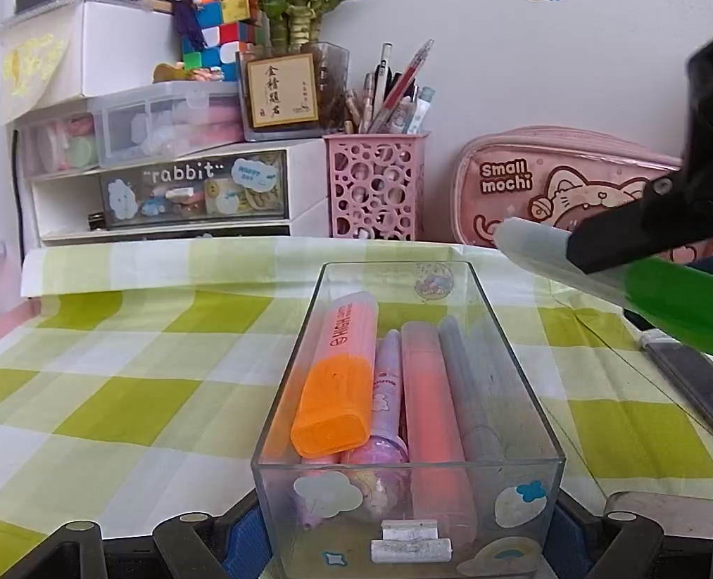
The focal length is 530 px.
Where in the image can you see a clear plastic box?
[407,459]

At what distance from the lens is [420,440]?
0.164m

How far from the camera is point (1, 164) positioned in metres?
0.514

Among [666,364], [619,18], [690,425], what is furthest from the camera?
[619,18]

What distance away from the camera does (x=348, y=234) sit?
1.434 feet

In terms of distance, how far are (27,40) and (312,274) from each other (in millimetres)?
278

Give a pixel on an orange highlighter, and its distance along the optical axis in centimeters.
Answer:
[337,389], 16.6 centimeters

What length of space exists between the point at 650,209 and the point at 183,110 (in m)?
0.317

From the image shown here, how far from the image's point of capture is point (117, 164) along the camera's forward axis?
345 mm

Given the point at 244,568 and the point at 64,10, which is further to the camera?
the point at 64,10

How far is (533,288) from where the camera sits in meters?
0.336

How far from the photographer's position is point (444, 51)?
0.433 meters

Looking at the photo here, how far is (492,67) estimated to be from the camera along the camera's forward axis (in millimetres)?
430

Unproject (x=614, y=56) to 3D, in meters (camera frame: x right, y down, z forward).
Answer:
(0.222, -0.220, 0.403)

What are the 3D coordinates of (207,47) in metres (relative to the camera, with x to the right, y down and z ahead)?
(-0.131, -0.212, 0.410)

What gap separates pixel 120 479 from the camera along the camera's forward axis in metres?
0.175

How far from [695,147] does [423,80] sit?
38.3 cm

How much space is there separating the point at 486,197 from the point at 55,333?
320mm

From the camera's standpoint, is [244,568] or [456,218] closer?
[244,568]
